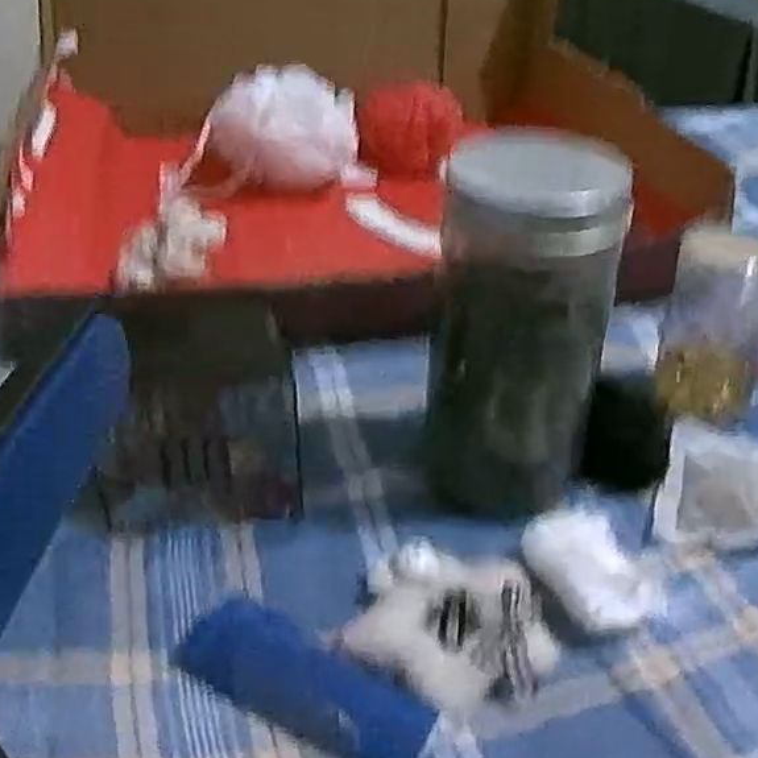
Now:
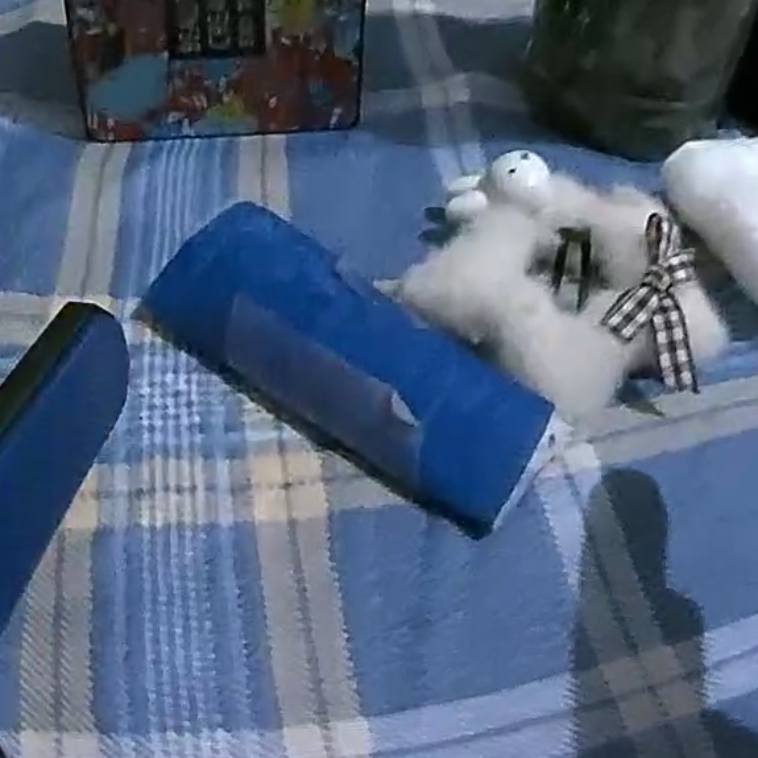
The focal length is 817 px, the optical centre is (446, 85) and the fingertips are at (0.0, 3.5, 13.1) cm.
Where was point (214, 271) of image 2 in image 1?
[220, 640]
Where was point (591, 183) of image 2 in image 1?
[466, 559]
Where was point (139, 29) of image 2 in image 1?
[144, 474]
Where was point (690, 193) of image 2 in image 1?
[537, 557]
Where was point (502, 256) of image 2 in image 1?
[406, 618]
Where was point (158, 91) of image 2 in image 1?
[161, 507]
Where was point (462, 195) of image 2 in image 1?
[378, 573]
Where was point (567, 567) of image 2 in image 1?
out of view
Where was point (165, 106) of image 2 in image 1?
[166, 515]
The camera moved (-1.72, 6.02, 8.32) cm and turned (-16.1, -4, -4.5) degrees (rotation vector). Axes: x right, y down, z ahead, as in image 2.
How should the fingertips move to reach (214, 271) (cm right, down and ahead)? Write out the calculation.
In image 1: (220, 640)
Lens distortion: too large to triangulate
Depth ≈ 14.0 cm
Right of the camera ≈ -4.2 cm
Down from the camera ≈ 3.4 cm
Offset = (right, down, depth) - fingertips = (-4.2, 3.4, 14.0) - (0.0, 3.5, 13.1) = (-4.2, -0.1, 0.9) cm
Is that point where the fingertips would close? maybe
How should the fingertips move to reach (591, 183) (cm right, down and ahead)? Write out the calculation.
In image 1: (466, 559)
Lens distortion: too large to triangulate
Depth ≈ 19.4 cm
Right of the camera = (x - centre x) · depth / focal length = (591 - 446) · 19.4 / 817 = 3.4 cm
Down from the camera = (y - centre y) · depth / focal length = (183 - 85) · 19.4 / 817 = 2.3 cm
Offset = (right, down, depth) - fingertips = (3.4, 2.3, 19.4) - (0.0, 3.5, 13.1) = (3.4, -1.2, 6.3) cm
Is that point where the fingertips would close? no
